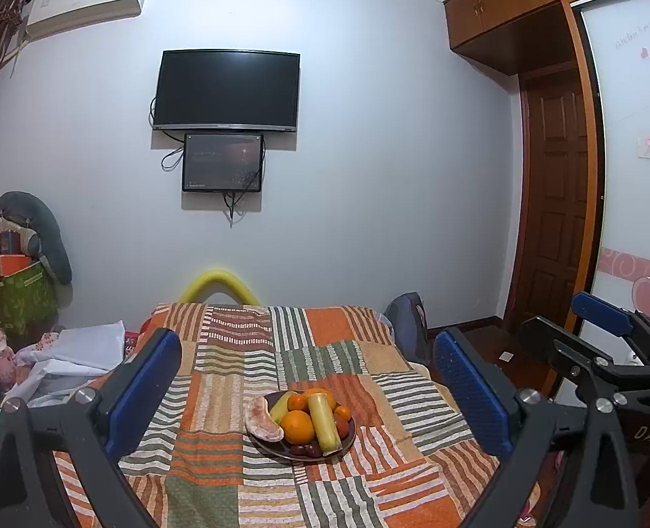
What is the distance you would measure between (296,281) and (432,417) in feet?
4.01

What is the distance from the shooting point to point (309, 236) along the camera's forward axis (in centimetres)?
164.0

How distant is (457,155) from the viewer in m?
1.80

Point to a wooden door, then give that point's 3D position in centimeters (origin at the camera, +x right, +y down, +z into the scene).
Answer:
(553,201), at (157.9, -39.4, 165.1)

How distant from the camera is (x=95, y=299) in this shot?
1.36 meters

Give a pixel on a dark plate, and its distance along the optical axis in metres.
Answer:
(268, 449), 0.415 metres

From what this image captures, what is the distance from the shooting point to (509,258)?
6.852 ft

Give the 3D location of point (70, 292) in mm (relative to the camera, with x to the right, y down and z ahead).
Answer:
(-1441, 196, 1304)

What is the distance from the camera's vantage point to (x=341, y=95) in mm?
1505

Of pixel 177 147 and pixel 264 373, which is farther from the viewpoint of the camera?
pixel 177 147

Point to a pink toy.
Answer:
(1, 356)

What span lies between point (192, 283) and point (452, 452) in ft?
4.64

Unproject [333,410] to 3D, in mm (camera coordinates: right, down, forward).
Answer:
(19, 273, 525)

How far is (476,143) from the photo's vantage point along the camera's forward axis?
1823mm

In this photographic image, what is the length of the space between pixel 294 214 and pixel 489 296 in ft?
5.44

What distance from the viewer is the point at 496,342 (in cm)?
196.1

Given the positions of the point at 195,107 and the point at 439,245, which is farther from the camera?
the point at 439,245

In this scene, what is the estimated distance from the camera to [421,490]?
0.36 m

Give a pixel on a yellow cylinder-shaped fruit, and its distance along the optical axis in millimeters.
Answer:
(326, 423), 445 millimeters

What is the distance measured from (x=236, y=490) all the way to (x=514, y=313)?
234.0 centimetres

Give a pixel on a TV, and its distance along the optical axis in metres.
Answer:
(228, 91), 1.275 metres

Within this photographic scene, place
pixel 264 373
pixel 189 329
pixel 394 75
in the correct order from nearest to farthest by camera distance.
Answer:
pixel 264 373 < pixel 189 329 < pixel 394 75

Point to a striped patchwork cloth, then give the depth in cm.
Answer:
[228,495], 32.6 cm
